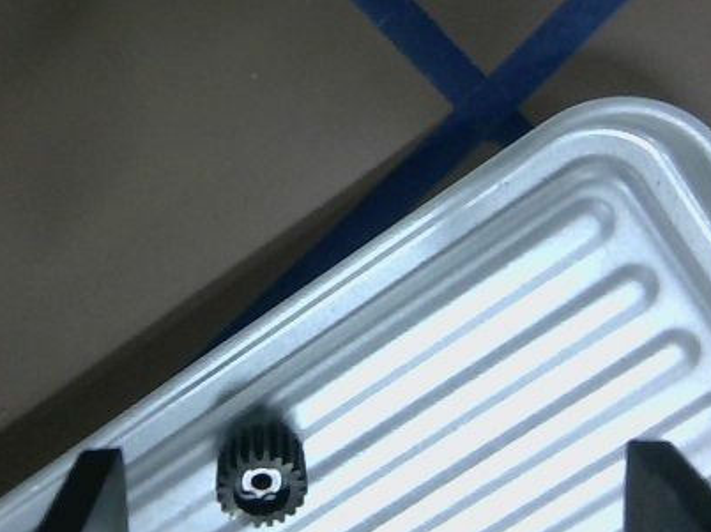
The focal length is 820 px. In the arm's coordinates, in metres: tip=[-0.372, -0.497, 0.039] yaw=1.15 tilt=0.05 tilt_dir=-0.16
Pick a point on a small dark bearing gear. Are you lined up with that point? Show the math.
Small dark bearing gear: at (260, 476)
Going straight down, the gripper lands at: (356, 378)
Offset right in the image ≈ -0.023 m
Offset up in the image ≈ -0.021 m
Image right, in the arm's axes = (cos(yaw), sin(yaw)) = (cos(1.15), sin(1.15)) = (0.408, 0.913)
Image up, in the arm's axes = (-sin(yaw), cos(yaw)) = (-0.913, 0.408)
Move = offset right · image right + offset up · image up = -0.023 · (0.408, 0.913) + (-0.021) · (-0.913, 0.408) = (0.010, -0.030) m
Target = tip + move = (-0.372, -0.497) + (0.010, -0.030) = (-0.362, -0.527) m
Length of the move = √(0.010² + (-0.030)²) = 0.032 m
Lined up (within 0.02 m)? 0.032 ≥ 0.02, so no
